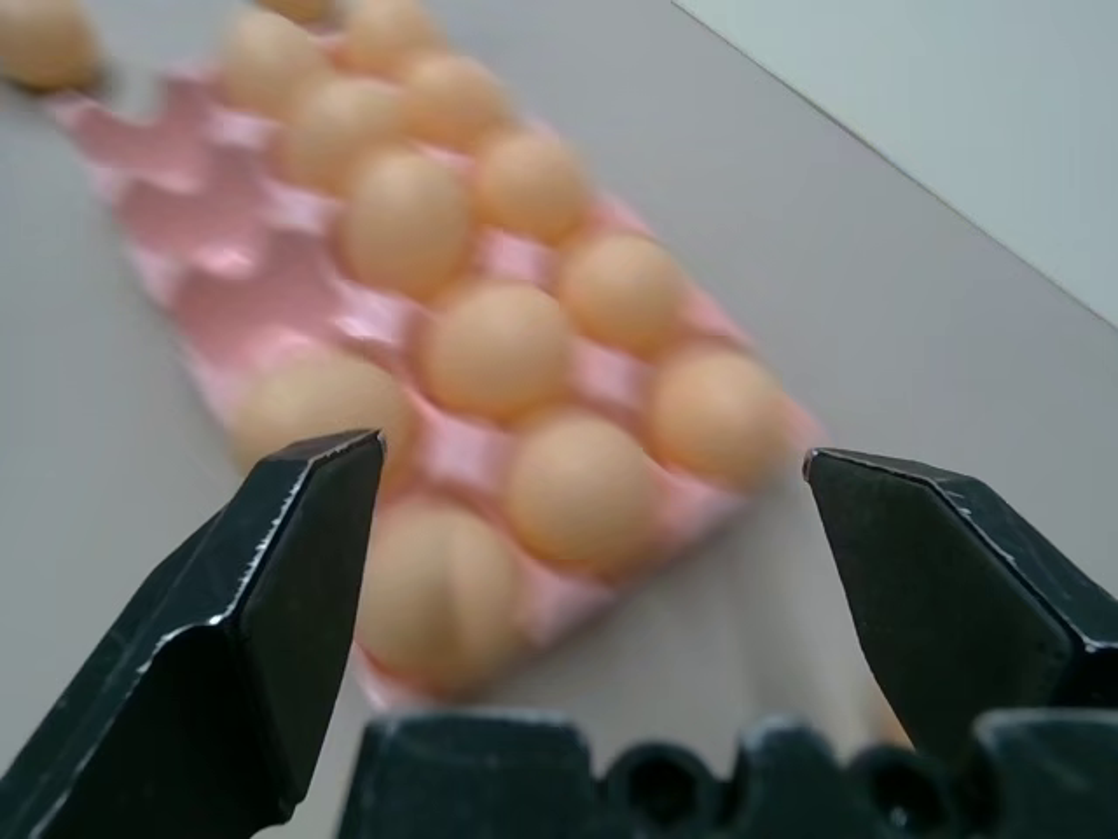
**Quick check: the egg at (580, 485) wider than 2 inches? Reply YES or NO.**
NO

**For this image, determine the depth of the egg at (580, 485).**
0.160 meters

